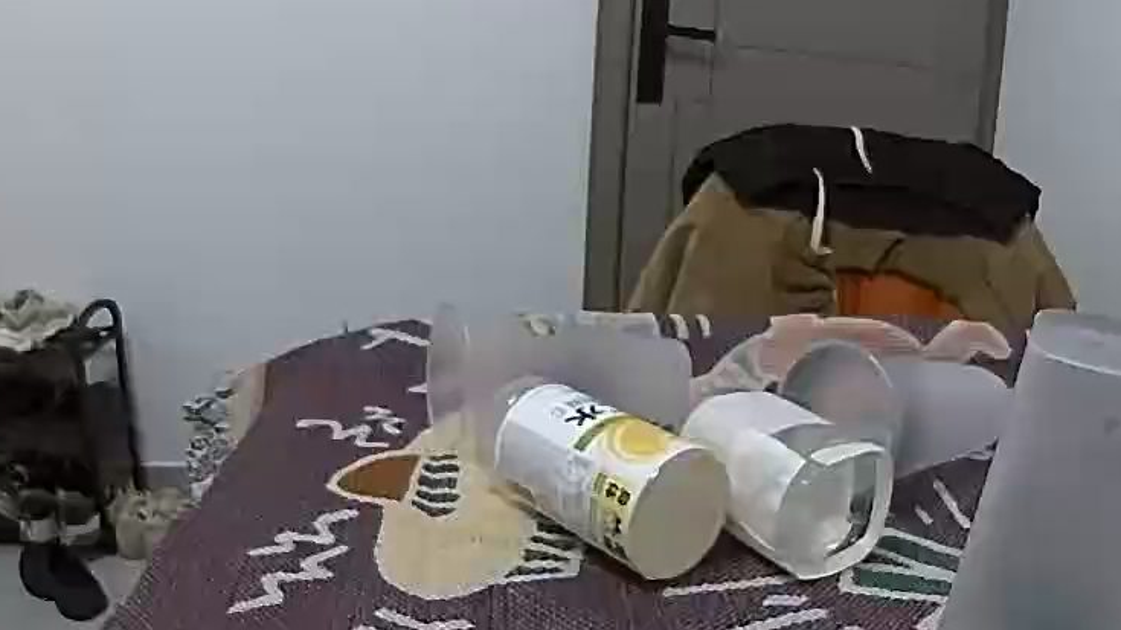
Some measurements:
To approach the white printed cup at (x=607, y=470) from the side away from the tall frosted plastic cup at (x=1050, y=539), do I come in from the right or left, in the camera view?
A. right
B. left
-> B
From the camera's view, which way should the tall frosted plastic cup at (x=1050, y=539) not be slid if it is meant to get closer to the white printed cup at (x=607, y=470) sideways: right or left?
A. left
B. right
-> B
